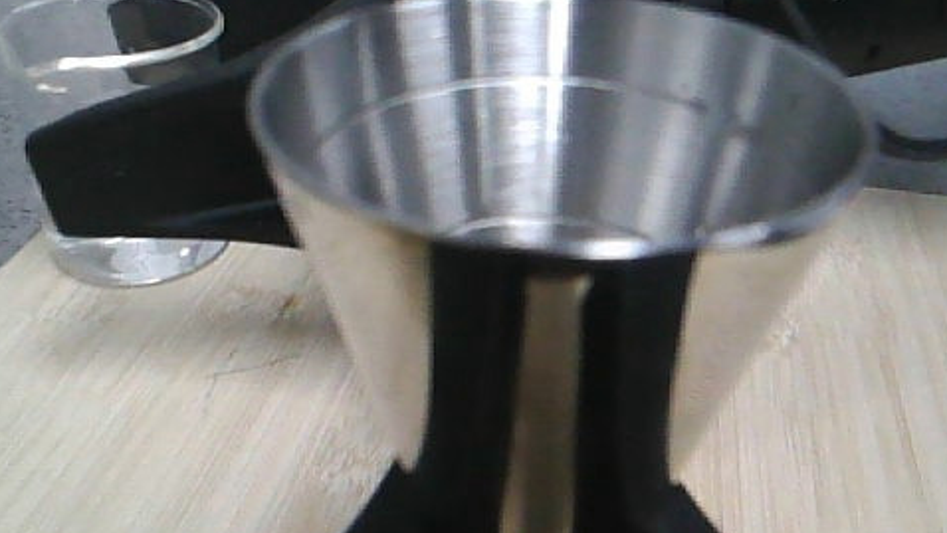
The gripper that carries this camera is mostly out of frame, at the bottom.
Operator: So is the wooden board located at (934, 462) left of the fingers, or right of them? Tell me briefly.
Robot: Confirmed: right.
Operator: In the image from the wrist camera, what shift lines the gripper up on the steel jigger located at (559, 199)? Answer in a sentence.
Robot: Shift it 0.1 inches right and 1.6 inches up.
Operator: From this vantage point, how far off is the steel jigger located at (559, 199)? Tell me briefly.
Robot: 3.9 inches.
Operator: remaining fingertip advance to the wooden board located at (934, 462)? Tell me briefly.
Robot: 3.2 inches more.
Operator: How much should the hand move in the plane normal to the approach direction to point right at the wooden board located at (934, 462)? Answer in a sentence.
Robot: Go 3.4 inches right and 1.9 inches down.
